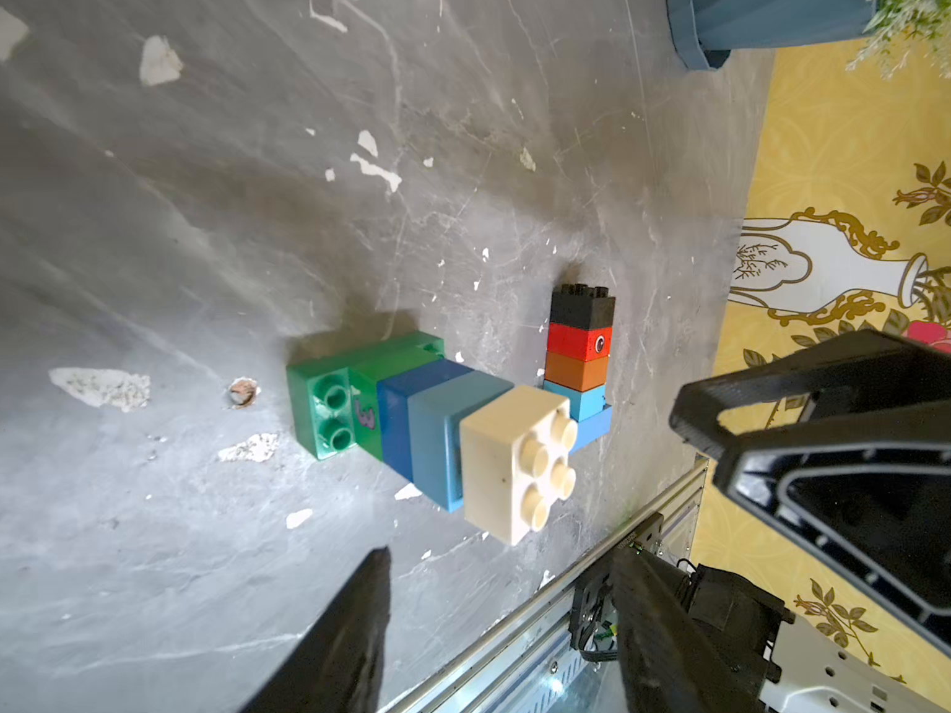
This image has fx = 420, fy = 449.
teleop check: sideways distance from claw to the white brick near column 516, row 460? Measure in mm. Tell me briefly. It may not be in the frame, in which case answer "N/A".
Close to 5 millimeters right.
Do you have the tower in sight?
Yes
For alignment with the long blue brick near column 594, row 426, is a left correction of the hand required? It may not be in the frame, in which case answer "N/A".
No
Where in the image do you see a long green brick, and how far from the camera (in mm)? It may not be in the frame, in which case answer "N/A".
column 318, row 404, 152 millimeters
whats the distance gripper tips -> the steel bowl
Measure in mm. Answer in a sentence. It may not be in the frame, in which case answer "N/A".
N/A
